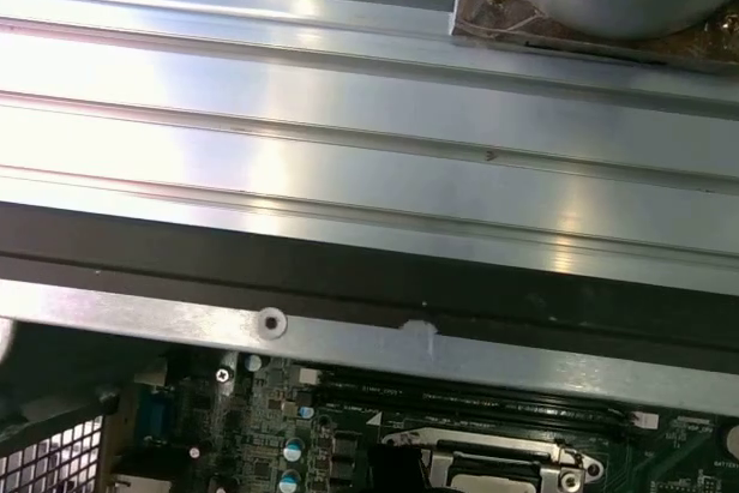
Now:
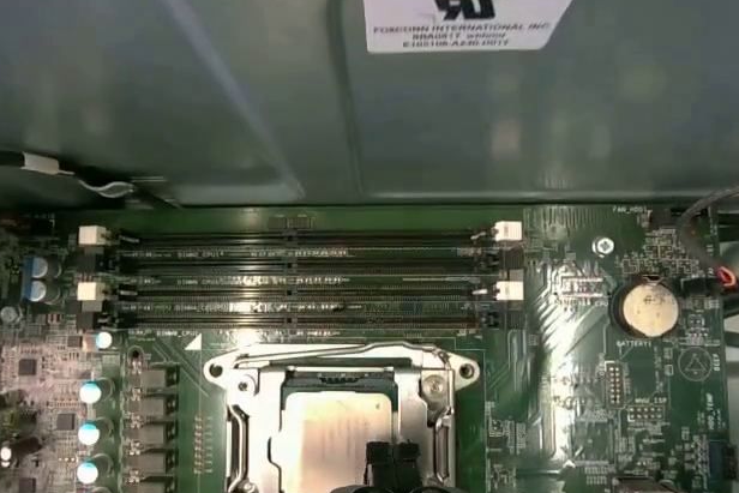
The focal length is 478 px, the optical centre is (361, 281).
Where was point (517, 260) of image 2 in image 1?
hidden
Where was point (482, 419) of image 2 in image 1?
out of view
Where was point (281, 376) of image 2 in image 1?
[449, 460]
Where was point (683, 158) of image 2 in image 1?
out of view
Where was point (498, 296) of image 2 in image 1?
[636, 423]
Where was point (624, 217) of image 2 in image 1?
hidden
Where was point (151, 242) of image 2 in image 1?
hidden
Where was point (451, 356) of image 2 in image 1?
[584, 458]
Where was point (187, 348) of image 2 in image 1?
[368, 422]
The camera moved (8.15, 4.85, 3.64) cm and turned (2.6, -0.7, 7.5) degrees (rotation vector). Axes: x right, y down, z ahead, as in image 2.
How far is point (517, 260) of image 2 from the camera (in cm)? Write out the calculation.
In image 1: hidden, so can't triangulate
Estimated depth ≈ 16.3 cm
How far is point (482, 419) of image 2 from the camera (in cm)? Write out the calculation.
In image 1: out of view, so can't triangulate
Estimated depth ≈ 17.5 cm
